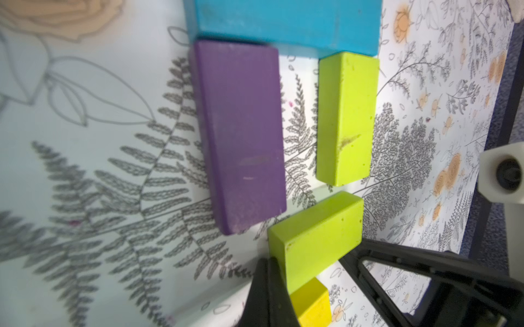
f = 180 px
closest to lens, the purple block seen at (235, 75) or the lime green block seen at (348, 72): The purple block
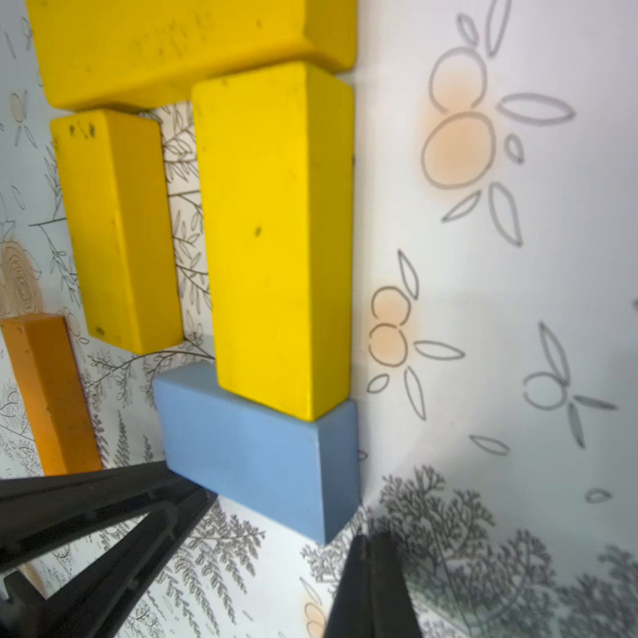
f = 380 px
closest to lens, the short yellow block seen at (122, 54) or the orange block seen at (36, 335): The short yellow block
